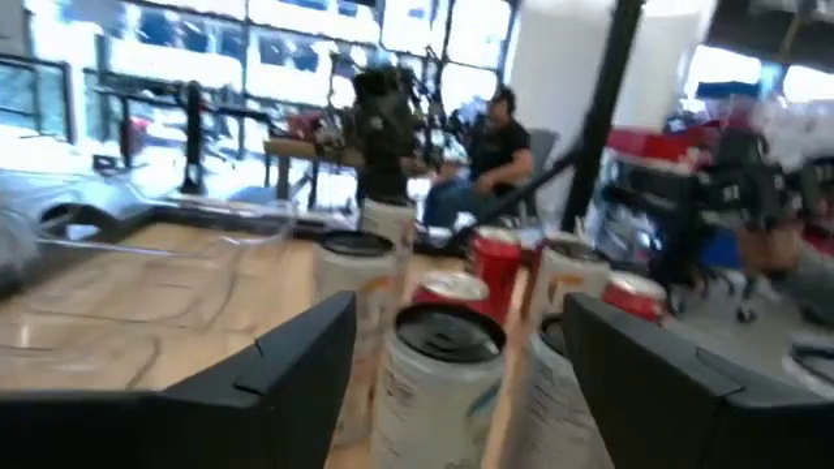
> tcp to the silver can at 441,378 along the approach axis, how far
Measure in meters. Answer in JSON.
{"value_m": 0.065}
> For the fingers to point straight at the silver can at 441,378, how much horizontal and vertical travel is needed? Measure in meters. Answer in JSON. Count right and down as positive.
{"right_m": -0.001, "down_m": 0.073}
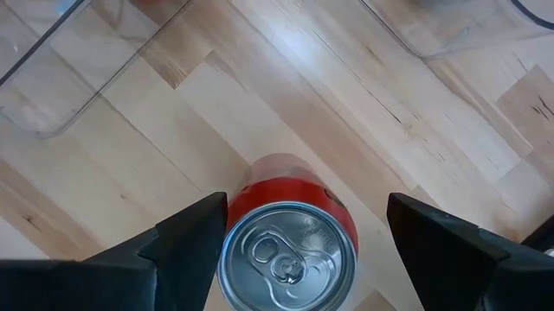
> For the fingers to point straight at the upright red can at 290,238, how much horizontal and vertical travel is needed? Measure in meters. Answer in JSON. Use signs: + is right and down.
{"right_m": -0.007, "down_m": 0.011}
